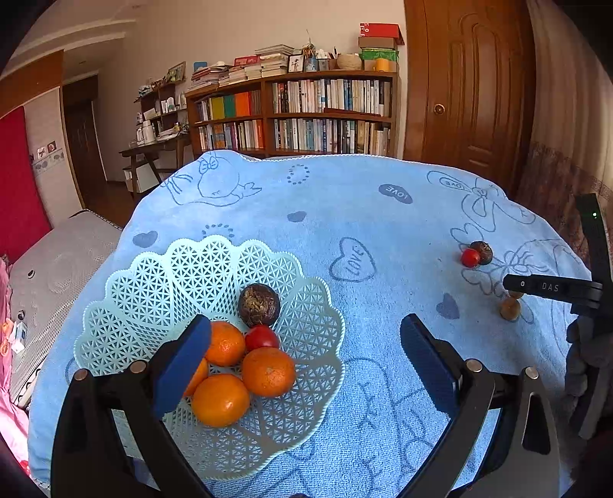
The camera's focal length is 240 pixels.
**Question:** Can you tell how far the spot at [476, 346] is from the camera?
**Answer:** About 17.8 cm.

**Question:** Is the spot at [367, 275] at less than 12 cm from the camera? Yes or no?
**Answer:** No.

**Question:** the camera and the spot at [420, 105] less than 73 cm apart? Yes or no?
**Answer:** No.

**Question:** Compute the depth of the spot at [256, 226] in camera coordinates.
**Answer:** About 34.3 cm.

